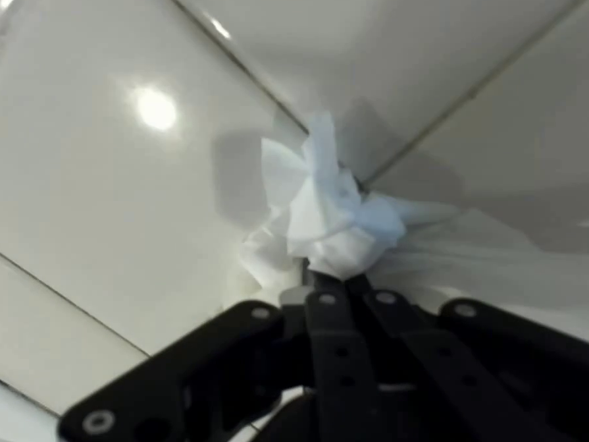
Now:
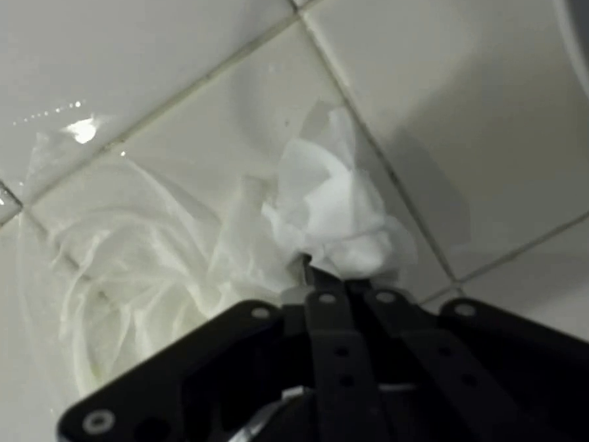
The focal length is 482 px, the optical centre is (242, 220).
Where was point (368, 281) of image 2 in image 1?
on the gripper
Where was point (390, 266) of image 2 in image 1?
moved
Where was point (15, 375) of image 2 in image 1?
hidden
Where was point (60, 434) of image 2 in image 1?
on the gripper
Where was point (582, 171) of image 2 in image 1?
out of view
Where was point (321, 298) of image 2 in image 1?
on the gripper
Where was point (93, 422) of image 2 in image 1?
on the gripper
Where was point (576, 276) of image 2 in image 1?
out of view
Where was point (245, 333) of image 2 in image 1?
on the gripper
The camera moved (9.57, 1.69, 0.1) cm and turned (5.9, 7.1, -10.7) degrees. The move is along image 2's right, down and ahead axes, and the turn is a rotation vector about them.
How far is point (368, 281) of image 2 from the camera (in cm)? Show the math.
Match in image 1: it moves with the camera, so can't triangulate
Depth ≈ 14.2 cm
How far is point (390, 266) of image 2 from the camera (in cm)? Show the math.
Match in image 1: it moved, so can't triangulate
Depth ≈ 14.4 cm
